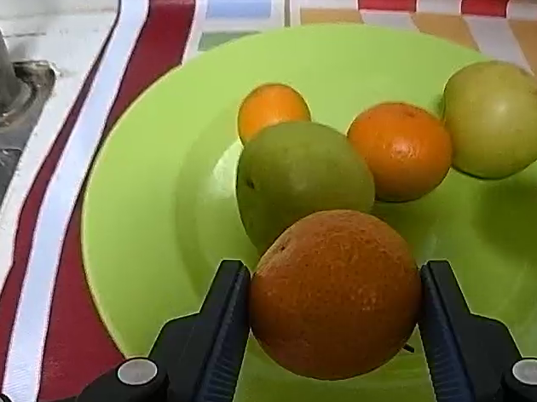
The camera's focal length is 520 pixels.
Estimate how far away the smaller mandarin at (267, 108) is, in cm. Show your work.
True size ≈ 2.8 cm
Edges: (237, 119), (301, 97)
Size in the image = √((301 − 237)² + (119 − 97)²) = 68 px
Distance from the camera = focal length × true size ÷ size in the image = 520 × 2.8 ÷ 68 = 21.4 cm
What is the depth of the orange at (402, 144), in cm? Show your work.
True size ≈ 3.9 cm
Edges: (382, 103), (426, 192)
Size in the image = √((426 − 382)² + (192 − 103)²) = 99 px
Distance from the camera = focal length × true size ÷ size in the image = 520 × 3.9 ÷ 99 = 20.5 cm
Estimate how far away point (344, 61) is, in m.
0.268
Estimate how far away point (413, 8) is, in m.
0.335
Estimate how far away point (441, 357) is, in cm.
9.2
